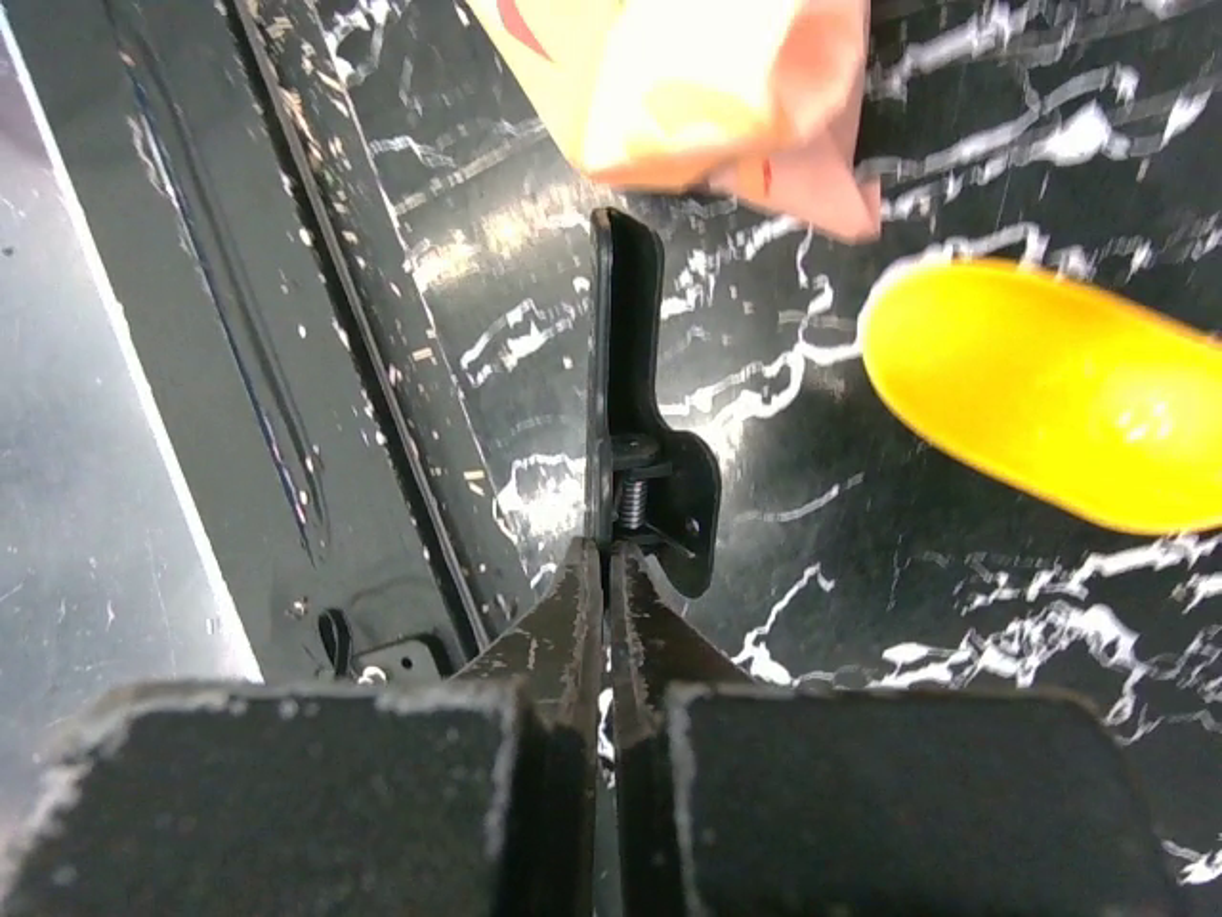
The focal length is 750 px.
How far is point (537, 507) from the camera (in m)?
0.33
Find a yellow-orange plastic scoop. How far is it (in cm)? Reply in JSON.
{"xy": [1072, 392], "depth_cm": 24.8}
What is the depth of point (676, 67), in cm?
18.0
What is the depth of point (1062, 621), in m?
0.27
